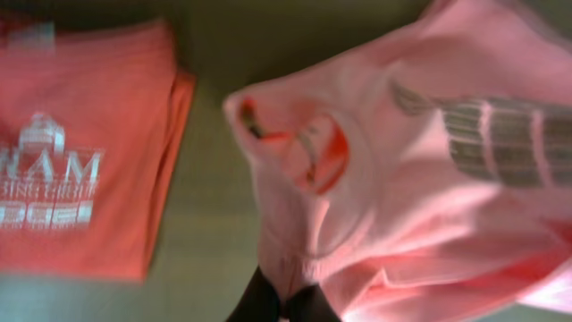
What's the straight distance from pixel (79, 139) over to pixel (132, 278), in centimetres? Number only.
15
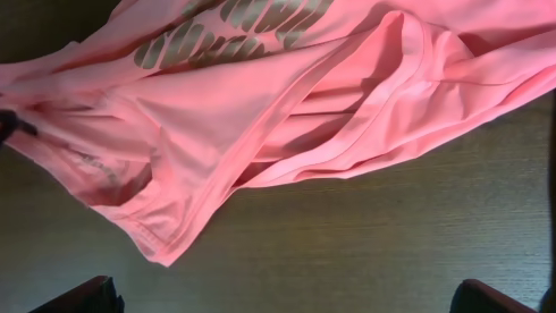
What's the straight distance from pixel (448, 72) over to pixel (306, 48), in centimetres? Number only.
11
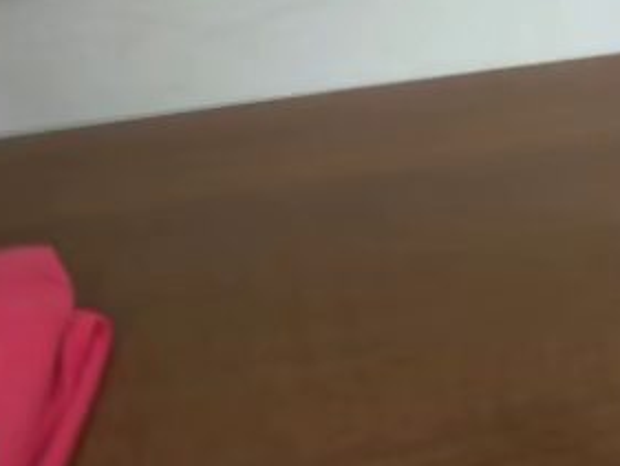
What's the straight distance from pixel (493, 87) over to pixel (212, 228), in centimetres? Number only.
29
